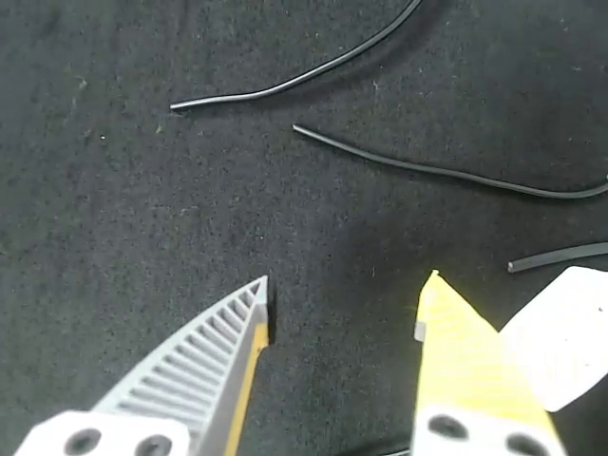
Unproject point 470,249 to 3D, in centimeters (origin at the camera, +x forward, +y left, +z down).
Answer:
(17.2, -7.0, 1.1)

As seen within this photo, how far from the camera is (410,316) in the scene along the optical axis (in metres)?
0.172

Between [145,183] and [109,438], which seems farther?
[145,183]

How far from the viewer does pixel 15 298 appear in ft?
0.574

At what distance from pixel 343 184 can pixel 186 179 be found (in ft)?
0.206

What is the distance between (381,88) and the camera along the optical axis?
6.78 inches

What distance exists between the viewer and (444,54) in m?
0.172

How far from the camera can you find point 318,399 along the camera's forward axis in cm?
17.2

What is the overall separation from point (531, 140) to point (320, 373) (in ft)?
0.410

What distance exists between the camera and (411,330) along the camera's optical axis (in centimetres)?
17.2

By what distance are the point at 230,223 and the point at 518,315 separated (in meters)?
0.119

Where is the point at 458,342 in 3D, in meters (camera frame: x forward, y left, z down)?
(0.097, -0.037, 0.027)

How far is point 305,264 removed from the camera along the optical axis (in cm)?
17.2

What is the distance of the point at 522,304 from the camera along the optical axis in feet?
0.562

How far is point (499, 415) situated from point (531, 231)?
0.114 meters

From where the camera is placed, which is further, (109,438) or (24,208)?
(24,208)

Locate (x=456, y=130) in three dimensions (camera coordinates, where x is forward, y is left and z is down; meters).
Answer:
(0.172, -0.065, -0.037)

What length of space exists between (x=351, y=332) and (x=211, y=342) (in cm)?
8.6

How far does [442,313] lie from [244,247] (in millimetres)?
88

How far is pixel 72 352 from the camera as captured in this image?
17.4 centimetres
